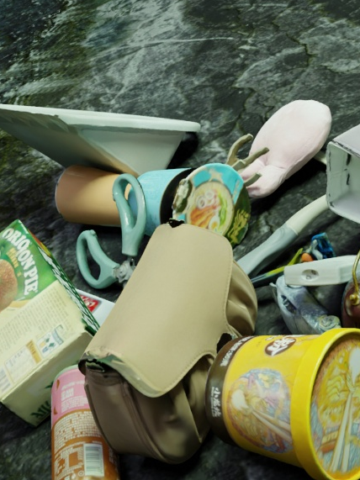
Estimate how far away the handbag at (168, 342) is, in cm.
68.1
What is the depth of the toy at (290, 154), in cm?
94.6
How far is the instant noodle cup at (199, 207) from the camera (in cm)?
89.2
